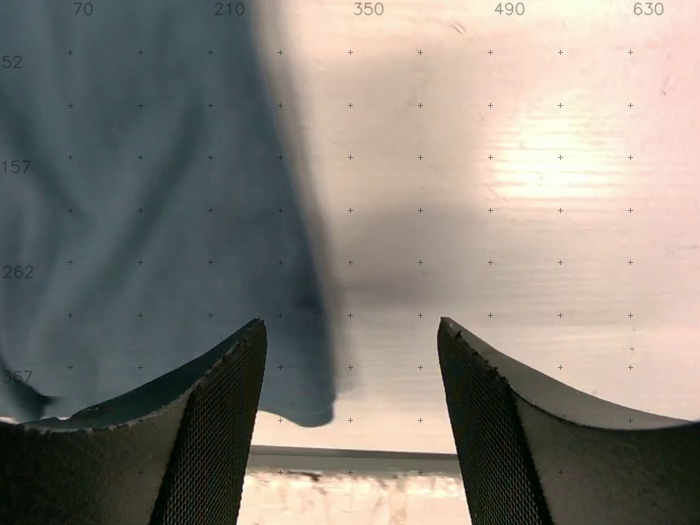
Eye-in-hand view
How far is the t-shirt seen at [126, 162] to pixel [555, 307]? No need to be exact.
The distance is about 164 millimeters.
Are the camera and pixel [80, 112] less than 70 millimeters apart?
Nope
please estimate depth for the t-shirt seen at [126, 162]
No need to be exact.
It's 157 millimeters away.
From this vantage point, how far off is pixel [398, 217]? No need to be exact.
Depth: 153 millimeters.
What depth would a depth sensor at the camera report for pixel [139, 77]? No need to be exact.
Roughly 143 millimeters.
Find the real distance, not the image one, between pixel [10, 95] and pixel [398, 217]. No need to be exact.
Best guess: 138 millimeters.
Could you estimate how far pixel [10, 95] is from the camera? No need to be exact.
149 millimeters.
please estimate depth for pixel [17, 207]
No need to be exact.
I'd say 170 millimeters.
